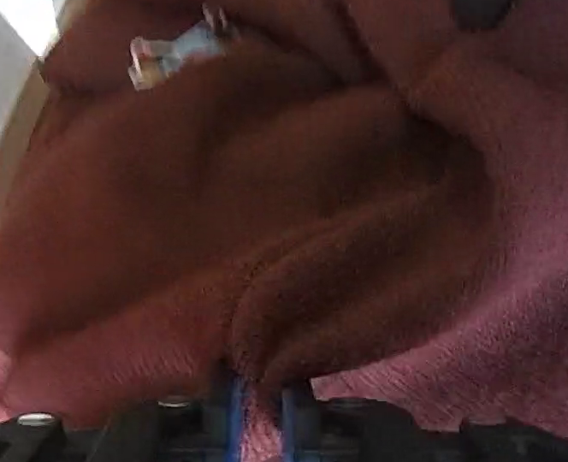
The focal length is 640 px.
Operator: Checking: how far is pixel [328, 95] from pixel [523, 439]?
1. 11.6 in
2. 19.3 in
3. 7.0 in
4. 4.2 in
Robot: 3
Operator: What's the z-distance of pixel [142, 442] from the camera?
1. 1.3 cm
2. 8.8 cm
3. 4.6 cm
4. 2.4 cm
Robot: 2
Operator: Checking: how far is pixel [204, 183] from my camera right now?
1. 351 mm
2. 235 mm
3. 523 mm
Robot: 2
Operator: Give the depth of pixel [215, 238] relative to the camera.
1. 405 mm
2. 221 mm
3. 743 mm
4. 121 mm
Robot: 2
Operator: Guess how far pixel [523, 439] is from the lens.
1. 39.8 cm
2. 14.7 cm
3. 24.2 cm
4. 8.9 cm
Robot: 4
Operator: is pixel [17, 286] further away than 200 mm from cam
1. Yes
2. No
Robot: 1
